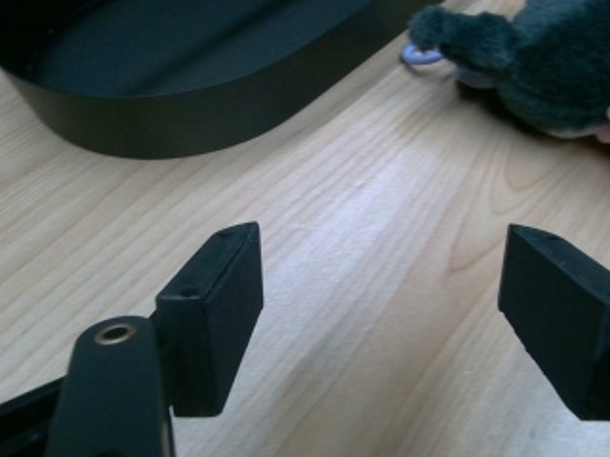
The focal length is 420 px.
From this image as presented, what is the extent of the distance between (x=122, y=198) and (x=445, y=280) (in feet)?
0.40

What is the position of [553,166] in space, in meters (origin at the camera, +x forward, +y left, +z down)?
(0.157, -0.100, -0.025)

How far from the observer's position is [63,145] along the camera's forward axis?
0.600 feet

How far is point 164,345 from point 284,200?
0.312 ft

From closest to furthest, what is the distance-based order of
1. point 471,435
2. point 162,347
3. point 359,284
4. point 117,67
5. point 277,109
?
point 162,347 → point 471,435 → point 359,284 → point 277,109 → point 117,67

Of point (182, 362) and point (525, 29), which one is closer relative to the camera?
point (182, 362)

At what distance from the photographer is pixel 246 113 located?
0.17 meters

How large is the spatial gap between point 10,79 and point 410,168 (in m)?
0.16

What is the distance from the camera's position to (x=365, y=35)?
0.19m

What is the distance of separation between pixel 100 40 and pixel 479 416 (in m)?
0.24

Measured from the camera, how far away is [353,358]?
0.12 m

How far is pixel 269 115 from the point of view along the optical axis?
174 mm

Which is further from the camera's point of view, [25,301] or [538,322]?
[25,301]

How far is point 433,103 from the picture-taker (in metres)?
0.18

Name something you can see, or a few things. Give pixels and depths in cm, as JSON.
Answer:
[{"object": "toy", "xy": [595, 79], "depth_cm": 13.4}]

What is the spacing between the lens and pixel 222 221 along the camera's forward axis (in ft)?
0.51

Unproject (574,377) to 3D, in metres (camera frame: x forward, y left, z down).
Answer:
(0.068, -0.048, 0.026)

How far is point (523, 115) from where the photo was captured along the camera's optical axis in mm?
158
